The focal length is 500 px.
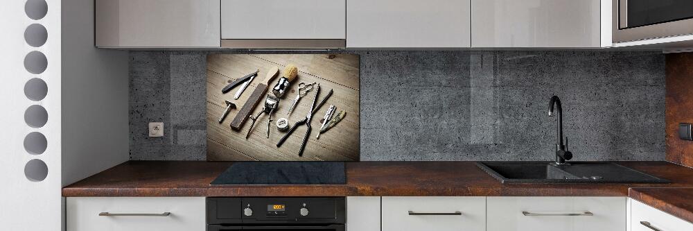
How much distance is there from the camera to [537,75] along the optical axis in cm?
252

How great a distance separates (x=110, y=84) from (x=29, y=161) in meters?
0.52

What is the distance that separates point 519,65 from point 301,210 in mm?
1365

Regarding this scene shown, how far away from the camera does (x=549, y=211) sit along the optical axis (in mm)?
1876

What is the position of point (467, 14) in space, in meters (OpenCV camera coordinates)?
(0.52, -0.43, 2.15)

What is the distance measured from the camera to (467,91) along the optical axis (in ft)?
8.29

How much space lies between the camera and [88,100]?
6.89 ft

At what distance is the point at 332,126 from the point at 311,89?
213 mm

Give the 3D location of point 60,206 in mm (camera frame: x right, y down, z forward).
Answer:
(-1060, 337, 1865)

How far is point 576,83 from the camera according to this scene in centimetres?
252

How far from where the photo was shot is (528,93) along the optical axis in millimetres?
2525

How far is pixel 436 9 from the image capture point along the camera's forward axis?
215 cm

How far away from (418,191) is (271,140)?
937 mm

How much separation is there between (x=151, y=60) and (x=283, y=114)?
0.72m

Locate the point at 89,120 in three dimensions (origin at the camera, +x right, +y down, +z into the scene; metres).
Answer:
(-1.08, 0.02, 2.11)

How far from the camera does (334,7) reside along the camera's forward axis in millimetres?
2152

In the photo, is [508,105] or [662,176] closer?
[662,176]

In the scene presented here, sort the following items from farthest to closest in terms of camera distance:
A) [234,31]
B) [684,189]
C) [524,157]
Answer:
[524,157]
[234,31]
[684,189]

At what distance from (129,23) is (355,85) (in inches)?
42.1

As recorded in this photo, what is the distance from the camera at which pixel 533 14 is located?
7.07 feet

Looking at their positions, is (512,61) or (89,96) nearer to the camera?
(89,96)

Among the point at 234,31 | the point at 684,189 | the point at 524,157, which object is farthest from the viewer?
the point at 524,157

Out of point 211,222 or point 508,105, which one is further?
point 508,105
